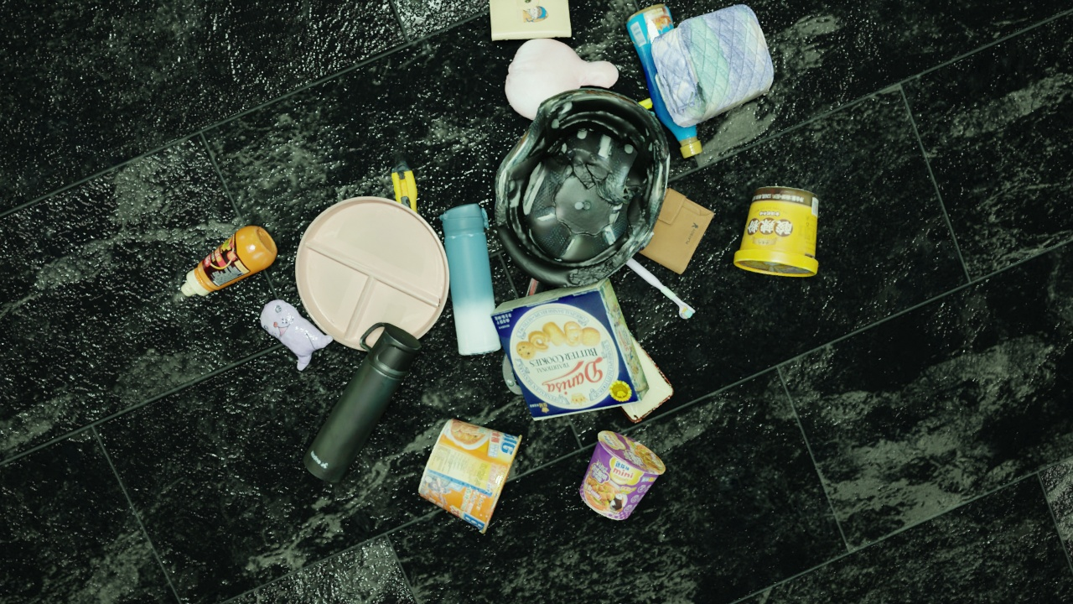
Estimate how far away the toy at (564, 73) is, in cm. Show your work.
Opposite edges: (510, 106), (612, 64)
Actual size parallel to the image plane ≈ 16.1 cm
Size in the image = √((612 - 510)² + (106 - 64)²) = 110 px
Focal length ≈ 770 px
Depth = focal length · actual size / size in the image = 770 · 16.1 / 110 = 112.7 cm
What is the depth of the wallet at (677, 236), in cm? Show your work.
Opposite edges: (692, 201), (658, 263)
Actual size parallel to the image plane ≈ 10.8 cm
Size in the image = √((692 - 658)² + (263 - 201)²) = 71 px
Depth = focal length · actual size / size in the image = 770 · 10.8 / 71 = 117.1 cm
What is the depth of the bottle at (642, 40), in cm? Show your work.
Opposite edges: (644, 8), (691, 157)
Actual size parallel to the image plane ≈ 22.8 cm
Size in the image = √((691 - 644)² + (157 - 8)²) = 156 px
Depth = focal length · actual size / size in the image = 770 · 22.8 / 156 = 112.5 cm
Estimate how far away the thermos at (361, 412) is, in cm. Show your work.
Opposite edges: (398, 326), (318, 479)
Actual size parallel to the image plane ≈ 25.2 cm
Size in the image = √((398 - 318)² + (479 - 326)²) = 173 px
Depth = focal length · actual size / size in the image = 770 · 25.2 / 173 = 112.2 cm
